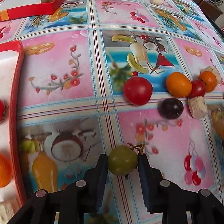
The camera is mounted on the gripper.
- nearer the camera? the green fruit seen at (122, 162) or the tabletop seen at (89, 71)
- the green fruit
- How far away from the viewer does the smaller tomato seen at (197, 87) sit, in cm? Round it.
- 16 centimeters
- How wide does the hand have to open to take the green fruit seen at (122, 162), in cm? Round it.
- 3 centimeters
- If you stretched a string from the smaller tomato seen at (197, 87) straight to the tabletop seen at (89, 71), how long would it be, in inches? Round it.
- 6 inches
